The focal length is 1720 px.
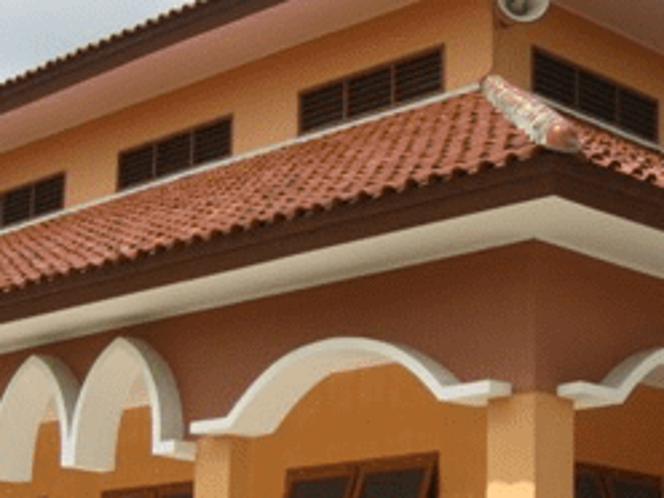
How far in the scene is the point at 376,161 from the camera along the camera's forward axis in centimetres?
1087

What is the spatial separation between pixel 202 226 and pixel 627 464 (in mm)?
4176

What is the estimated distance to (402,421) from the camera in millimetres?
13123

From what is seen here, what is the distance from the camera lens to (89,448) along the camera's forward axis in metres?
12.6

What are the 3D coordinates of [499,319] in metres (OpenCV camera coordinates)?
(0.95, 0.40, 9.74)

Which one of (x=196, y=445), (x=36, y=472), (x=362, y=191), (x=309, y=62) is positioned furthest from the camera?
(x=36, y=472)

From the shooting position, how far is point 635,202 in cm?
937

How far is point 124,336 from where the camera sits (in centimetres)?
1231

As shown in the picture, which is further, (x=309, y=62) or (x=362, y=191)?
(x=309, y=62)

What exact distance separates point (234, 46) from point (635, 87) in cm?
326

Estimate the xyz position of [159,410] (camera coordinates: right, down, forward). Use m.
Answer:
(-1.16, 1.09, 11.69)

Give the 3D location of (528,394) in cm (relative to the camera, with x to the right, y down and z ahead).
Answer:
(109, 80, 944)

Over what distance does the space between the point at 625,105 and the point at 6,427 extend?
17.5ft

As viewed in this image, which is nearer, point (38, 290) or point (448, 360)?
point (448, 360)

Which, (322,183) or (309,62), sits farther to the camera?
(309,62)

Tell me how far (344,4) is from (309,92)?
2.93ft

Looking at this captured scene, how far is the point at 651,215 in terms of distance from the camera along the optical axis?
373 inches

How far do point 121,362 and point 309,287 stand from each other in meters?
1.89

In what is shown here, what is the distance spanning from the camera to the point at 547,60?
12632 millimetres

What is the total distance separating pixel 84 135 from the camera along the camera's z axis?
53.4 feet

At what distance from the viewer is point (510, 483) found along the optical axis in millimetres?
9420

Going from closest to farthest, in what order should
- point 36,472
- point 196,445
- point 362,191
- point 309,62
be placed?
point 362,191 → point 196,445 → point 309,62 → point 36,472

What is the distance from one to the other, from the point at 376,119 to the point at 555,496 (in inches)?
165
